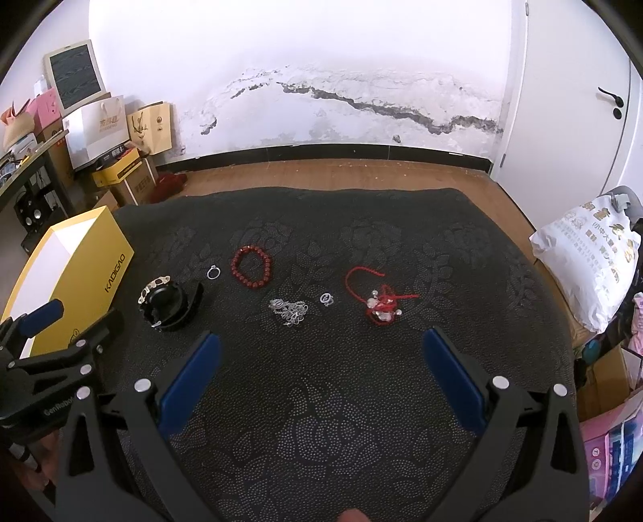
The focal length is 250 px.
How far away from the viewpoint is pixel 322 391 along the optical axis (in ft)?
0.688

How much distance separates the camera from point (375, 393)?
205 millimetres

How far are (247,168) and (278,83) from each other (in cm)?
59.2

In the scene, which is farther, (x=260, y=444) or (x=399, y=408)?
(x=399, y=408)

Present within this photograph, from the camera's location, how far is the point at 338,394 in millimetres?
207

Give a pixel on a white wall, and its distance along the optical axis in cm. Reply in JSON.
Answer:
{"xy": [322, 80], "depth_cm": 112.8}

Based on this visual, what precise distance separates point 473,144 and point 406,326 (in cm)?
171.4

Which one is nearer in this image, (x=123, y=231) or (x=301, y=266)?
(x=301, y=266)

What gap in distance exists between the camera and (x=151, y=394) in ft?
0.190

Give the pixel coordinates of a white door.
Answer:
[583, 100]

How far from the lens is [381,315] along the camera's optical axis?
0.816 ft

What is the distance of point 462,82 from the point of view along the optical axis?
3.391ft

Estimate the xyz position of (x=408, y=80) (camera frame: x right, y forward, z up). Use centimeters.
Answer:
(50.8, 109.4, 107.8)

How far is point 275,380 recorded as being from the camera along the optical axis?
217 millimetres

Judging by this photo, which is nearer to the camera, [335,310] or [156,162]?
[335,310]

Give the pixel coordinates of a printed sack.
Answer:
(590,256)

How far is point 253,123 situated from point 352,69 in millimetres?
689

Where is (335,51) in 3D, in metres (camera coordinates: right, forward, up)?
(0.071, 0.990, 1.178)

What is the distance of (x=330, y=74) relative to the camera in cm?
109.8

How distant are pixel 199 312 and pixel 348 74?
4.715 feet
